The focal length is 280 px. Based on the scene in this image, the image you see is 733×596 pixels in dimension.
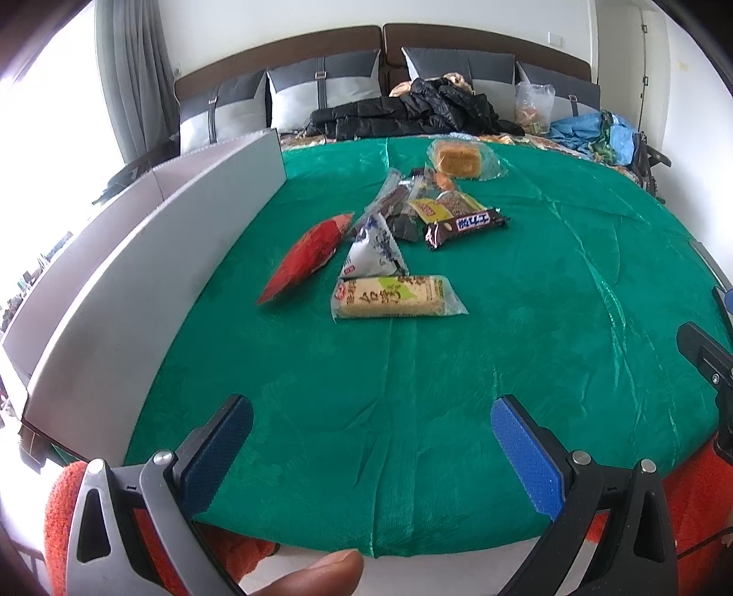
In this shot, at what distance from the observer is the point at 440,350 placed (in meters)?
0.189

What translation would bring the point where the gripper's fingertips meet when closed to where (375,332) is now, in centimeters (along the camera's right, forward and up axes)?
(0.4, 7.3, 2.2)

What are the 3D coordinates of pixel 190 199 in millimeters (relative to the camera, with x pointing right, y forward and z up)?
(-175, 219, 112)

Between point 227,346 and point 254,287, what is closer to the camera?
point 227,346

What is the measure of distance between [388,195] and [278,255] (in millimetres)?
135

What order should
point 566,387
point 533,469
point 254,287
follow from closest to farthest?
1. point 533,469
2. point 566,387
3. point 254,287

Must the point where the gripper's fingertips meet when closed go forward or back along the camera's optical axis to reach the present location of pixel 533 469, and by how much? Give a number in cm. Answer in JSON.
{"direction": "back", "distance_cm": 6.3}

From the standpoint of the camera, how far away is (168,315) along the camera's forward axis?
207mm

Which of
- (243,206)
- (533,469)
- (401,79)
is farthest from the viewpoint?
(401,79)

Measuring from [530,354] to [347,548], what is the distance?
17.2 centimetres

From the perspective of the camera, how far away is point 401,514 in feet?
0.399

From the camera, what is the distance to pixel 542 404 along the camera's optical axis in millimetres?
153

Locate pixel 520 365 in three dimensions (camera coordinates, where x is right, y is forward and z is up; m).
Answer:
(0.104, 0.174, -0.035)

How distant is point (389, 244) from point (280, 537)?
0.732ft

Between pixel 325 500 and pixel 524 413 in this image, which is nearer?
pixel 524 413

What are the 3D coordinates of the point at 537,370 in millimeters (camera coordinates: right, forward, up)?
(116, 170, -39)

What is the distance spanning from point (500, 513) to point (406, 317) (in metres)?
0.150

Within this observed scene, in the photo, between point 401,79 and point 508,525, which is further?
point 401,79

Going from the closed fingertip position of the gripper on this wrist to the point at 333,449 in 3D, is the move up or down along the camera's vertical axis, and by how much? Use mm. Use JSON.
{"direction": "down", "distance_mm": 43}

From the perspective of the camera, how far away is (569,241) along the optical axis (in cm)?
26.6

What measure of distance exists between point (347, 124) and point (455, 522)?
1.107 meters

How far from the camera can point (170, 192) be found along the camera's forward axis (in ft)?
1.412

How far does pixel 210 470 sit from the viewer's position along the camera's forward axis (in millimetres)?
69

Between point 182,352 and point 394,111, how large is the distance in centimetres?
109.1

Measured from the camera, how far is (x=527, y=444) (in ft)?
0.245

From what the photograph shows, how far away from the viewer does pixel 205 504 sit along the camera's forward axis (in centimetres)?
6.0

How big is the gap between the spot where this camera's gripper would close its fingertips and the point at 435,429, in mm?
55
